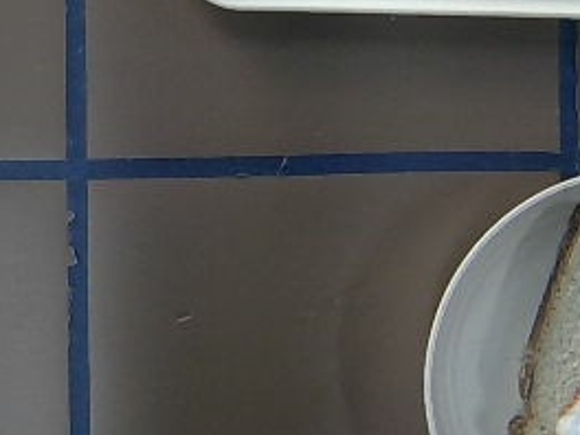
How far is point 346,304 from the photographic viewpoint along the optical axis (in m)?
0.508

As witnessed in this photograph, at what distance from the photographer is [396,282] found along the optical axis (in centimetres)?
51.1

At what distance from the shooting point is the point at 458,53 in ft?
1.664

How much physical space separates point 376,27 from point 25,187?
18.7 cm

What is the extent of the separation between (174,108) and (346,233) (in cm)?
10.3

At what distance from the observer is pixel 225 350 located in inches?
19.70

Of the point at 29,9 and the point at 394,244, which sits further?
the point at 394,244

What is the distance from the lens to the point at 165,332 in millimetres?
495

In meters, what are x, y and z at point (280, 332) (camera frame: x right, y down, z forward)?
(-0.005, 0.056, 0.504)

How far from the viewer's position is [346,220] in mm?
505

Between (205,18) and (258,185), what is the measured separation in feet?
0.279

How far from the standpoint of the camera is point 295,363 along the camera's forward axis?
506mm

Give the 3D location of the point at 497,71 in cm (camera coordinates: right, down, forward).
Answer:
(10.0, -7.2, 51.1)

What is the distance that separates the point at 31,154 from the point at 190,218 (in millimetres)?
83

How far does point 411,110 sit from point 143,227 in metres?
0.142

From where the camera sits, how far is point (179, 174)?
49.0cm

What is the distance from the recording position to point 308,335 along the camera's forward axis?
506 mm

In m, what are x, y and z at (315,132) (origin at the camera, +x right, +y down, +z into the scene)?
(0.012, -0.041, 0.499)

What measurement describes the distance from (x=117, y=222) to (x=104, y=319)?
1.87 inches
